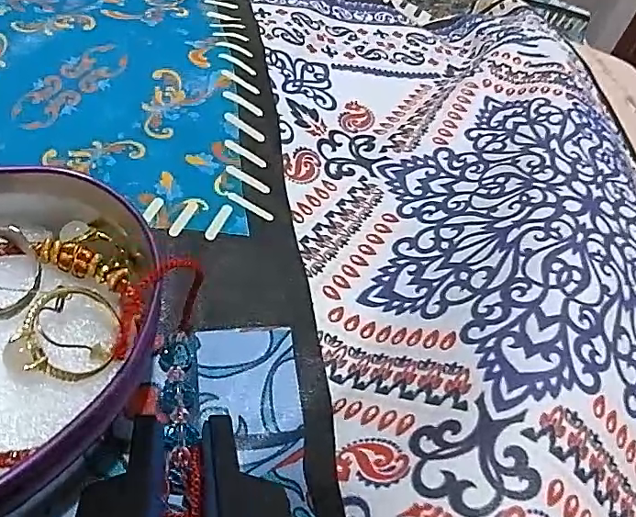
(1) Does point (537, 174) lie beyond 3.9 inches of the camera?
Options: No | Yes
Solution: Yes
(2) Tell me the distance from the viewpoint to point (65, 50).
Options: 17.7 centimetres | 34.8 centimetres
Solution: 17.7 centimetres
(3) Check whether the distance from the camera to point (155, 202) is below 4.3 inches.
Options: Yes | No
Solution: No
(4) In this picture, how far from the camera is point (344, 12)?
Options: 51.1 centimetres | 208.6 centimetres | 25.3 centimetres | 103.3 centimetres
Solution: 25.3 centimetres
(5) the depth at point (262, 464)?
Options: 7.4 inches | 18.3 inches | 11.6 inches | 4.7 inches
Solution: 4.7 inches
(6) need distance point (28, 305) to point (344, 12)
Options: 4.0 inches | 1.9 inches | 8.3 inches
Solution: 8.3 inches
